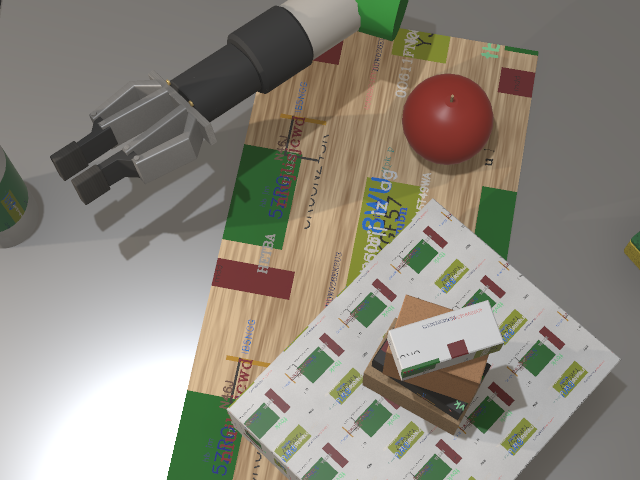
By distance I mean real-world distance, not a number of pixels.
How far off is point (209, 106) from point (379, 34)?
0.157 metres

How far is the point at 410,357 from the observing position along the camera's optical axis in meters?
0.796

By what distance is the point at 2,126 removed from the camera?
1109 millimetres

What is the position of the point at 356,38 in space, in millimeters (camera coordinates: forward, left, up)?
(1133, -33, 185)

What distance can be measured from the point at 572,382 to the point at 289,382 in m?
0.217

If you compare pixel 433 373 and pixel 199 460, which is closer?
pixel 433 373

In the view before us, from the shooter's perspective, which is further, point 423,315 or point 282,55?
point 282,55

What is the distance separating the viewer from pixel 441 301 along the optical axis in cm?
97.0

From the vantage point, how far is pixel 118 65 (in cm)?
112.8

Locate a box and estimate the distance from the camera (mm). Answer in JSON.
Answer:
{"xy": [385, 439], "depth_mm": 935}

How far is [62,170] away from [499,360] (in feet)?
1.203

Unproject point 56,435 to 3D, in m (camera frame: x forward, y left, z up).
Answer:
(1.019, 0.217, -0.161)

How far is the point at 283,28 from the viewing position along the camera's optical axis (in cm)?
96.7

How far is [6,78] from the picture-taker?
112.5cm

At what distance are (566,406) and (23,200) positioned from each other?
1.546 ft

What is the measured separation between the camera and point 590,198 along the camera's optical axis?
3.549 ft

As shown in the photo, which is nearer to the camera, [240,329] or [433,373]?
[433,373]

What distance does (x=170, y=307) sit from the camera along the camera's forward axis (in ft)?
3.456
